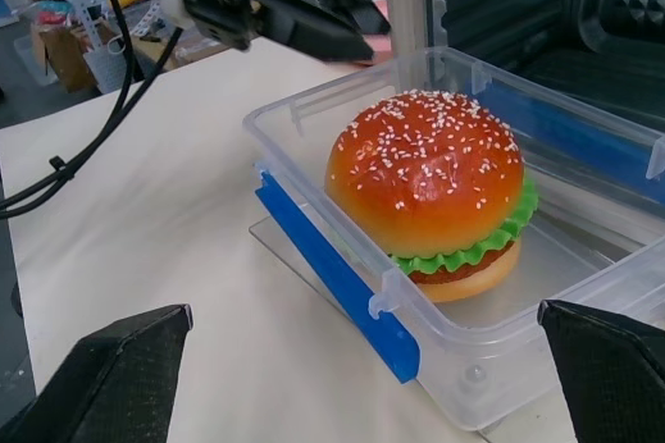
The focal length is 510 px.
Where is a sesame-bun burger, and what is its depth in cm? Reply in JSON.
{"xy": [424, 169], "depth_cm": 21.1}
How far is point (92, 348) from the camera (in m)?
0.074
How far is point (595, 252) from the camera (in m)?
0.269
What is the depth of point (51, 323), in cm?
32.3
